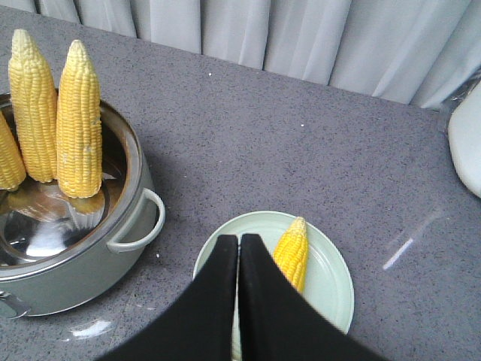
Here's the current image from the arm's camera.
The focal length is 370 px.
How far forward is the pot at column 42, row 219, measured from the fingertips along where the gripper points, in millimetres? 311 mm
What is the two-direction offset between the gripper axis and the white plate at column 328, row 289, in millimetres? right by 112 mm, down by 231 mm
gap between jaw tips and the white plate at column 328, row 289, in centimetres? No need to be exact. 37 cm
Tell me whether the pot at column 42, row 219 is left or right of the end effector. left
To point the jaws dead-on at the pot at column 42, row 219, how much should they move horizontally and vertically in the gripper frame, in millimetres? left by 238 mm, down by 156 mm
